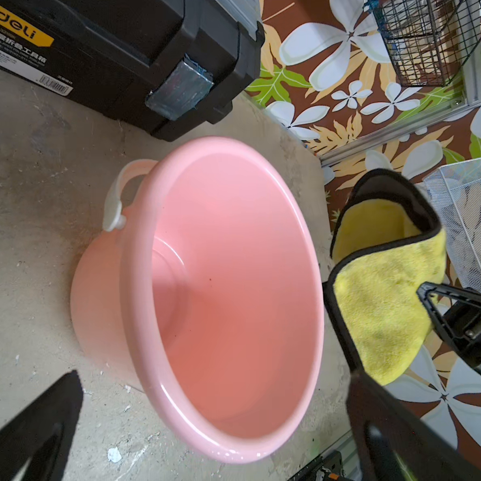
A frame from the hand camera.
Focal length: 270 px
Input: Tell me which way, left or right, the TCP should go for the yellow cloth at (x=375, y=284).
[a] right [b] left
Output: [a]
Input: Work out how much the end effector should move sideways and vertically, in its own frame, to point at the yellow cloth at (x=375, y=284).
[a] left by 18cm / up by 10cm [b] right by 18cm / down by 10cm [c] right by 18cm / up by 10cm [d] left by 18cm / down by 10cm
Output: [b]
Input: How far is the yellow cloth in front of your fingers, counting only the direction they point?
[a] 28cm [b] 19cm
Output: [b]
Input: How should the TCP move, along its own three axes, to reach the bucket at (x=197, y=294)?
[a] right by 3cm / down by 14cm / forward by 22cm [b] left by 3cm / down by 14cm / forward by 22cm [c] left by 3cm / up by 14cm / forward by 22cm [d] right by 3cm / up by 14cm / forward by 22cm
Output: [b]
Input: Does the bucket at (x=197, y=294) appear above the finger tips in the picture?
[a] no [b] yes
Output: [b]
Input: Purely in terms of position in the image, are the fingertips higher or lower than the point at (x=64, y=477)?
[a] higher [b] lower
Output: [a]
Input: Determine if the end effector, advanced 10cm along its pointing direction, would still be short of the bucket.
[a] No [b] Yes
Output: [b]
